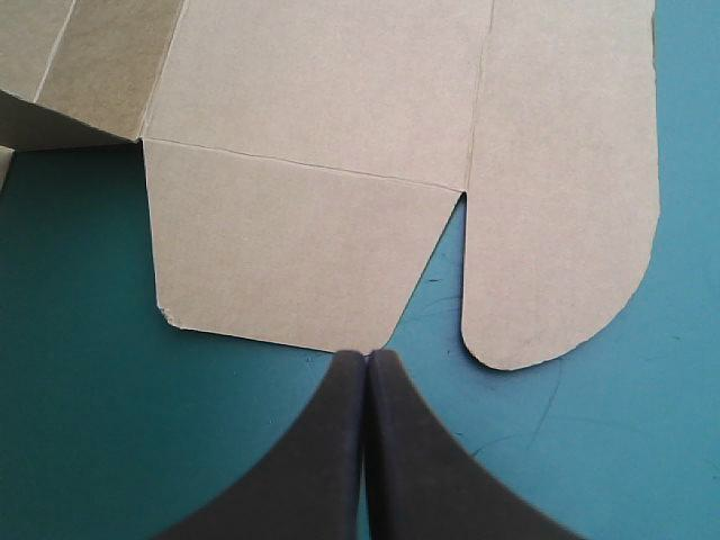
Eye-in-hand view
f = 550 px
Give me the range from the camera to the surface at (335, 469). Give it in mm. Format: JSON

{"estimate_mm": 75}

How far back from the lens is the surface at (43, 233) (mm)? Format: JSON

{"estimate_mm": 314}

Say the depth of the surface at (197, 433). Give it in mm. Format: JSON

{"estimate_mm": 276}

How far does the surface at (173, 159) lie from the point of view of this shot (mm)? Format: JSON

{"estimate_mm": 307}

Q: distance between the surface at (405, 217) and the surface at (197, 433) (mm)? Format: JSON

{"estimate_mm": 152}

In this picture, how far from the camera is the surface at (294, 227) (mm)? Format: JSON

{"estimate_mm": 298}

